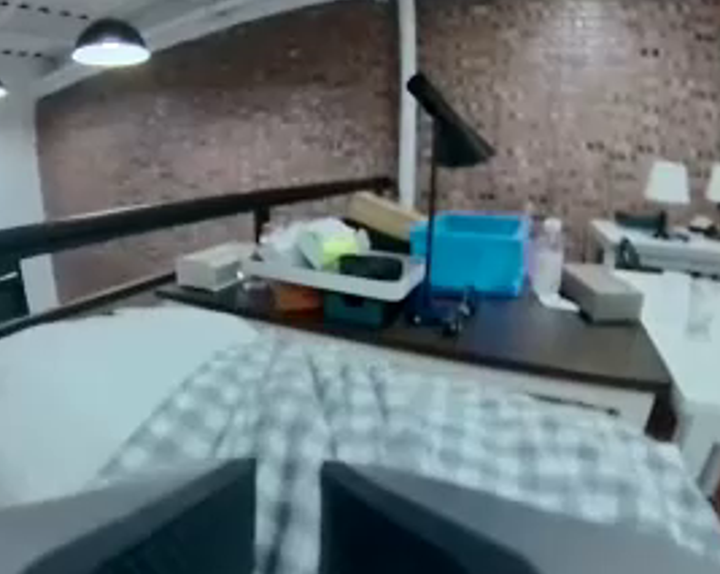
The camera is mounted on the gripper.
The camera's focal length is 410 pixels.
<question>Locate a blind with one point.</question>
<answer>Not visible</answer>
<question>distance camera the spot at (362, 262)
No need to be exact. Write numbers in words.</question>
<answer>Eighty-seven centimetres</answer>
<question>Depth estimate for the blue box, please. No need to be exact. Write numbers in words.</question>
<answer>One hundred three centimetres</answer>
<question>How far away from the viewer does the spot at (381, 163) sit? No need to be exact. Write numbers in words.</question>
<answer>Three hundred centimetres</answer>
